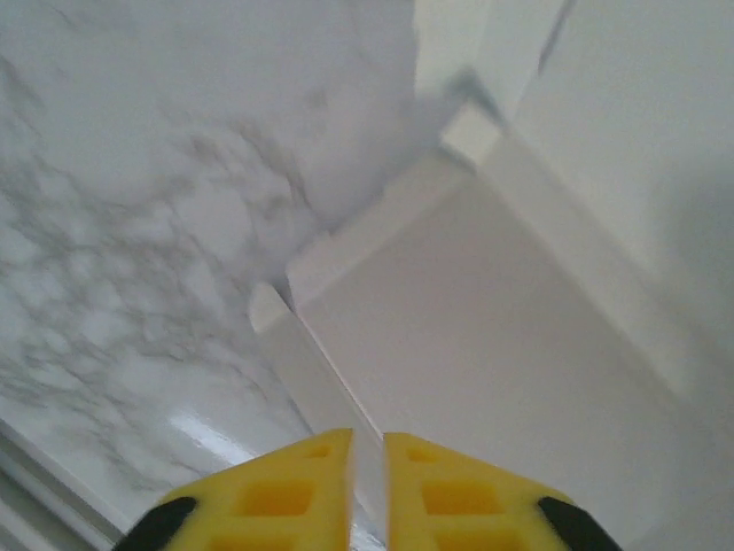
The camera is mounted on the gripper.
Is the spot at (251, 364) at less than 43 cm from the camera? yes
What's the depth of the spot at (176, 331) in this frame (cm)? roughly 27.3 cm
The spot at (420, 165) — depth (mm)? roughly 263 mm
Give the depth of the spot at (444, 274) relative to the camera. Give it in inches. roughly 9.8 in
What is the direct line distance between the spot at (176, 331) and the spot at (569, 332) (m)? roughly 0.224 m
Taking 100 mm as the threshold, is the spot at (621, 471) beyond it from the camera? yes
